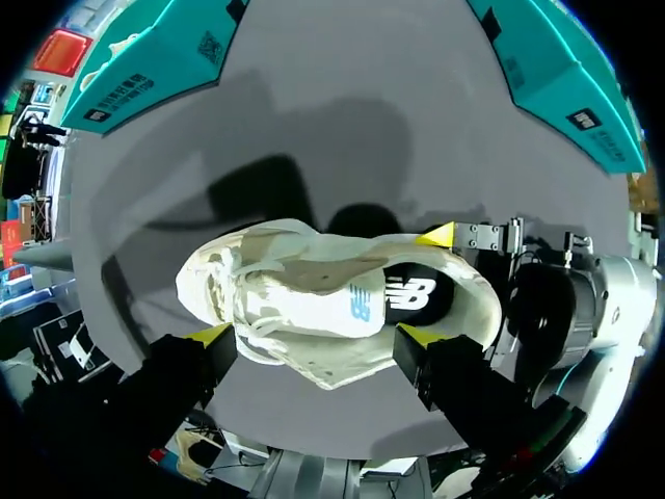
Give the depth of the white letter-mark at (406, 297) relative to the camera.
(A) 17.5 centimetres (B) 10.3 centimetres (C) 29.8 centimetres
(A)
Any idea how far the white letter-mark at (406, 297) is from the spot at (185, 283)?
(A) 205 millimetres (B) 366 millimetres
(A)
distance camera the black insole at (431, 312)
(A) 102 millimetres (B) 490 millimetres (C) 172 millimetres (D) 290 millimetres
(C)
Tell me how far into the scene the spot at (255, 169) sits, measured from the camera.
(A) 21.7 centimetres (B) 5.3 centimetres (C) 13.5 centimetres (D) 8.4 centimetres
(A)
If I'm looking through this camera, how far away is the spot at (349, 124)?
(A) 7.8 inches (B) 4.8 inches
(A)
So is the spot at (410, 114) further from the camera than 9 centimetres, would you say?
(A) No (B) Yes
(B)
